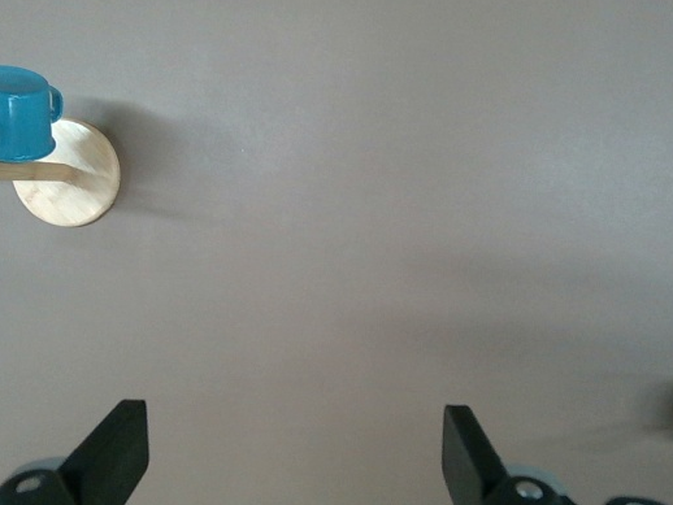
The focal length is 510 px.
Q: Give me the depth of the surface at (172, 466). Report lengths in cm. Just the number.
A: 65.6
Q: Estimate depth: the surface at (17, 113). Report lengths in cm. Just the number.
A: 45.2
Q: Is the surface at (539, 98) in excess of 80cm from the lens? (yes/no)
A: no
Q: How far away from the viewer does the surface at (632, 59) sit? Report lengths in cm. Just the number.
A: 58.1
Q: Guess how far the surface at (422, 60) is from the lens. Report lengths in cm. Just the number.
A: 58.4
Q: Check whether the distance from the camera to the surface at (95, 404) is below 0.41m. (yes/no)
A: no
